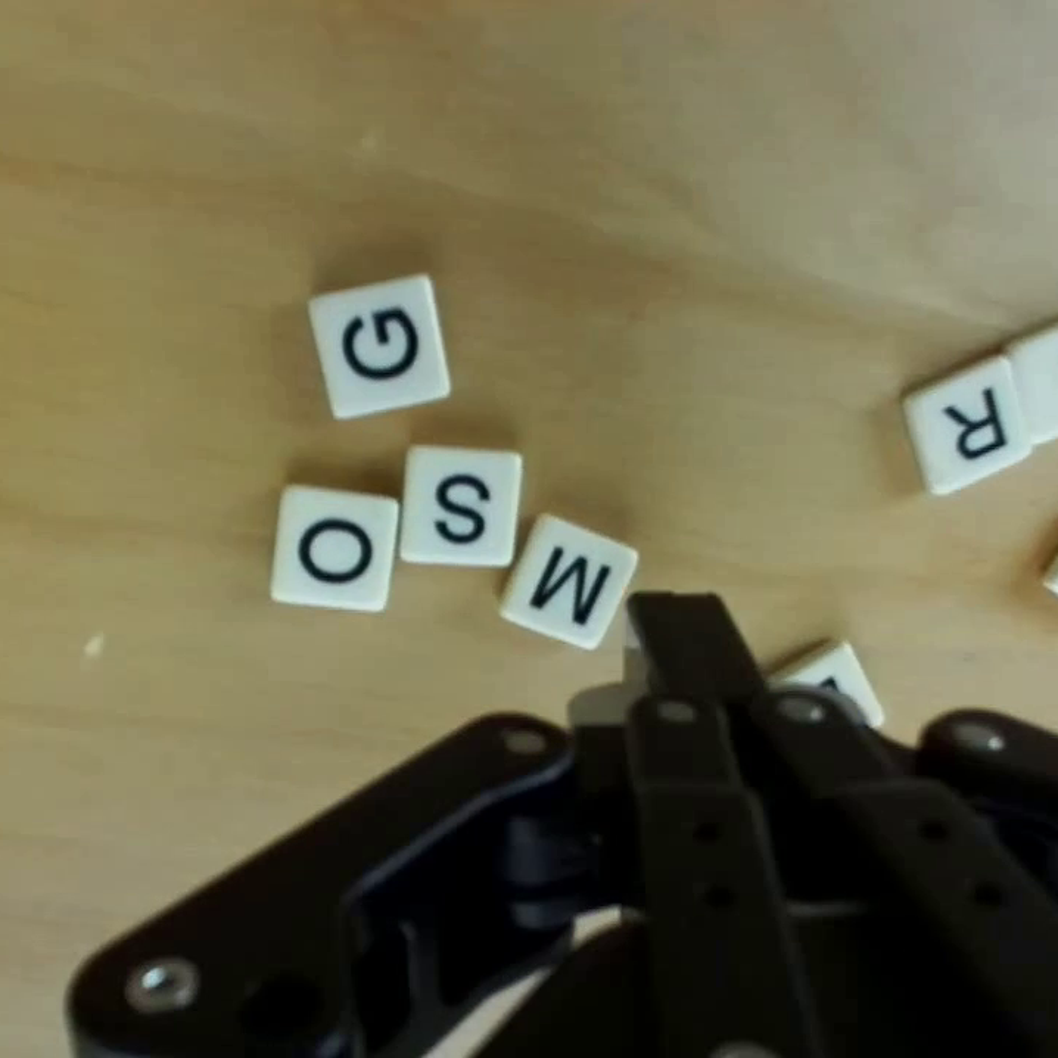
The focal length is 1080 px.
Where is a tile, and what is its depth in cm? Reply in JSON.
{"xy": [372, 323], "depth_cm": 16.3}
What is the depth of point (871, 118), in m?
0.17
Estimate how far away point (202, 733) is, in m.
0.18
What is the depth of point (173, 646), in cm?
17.7
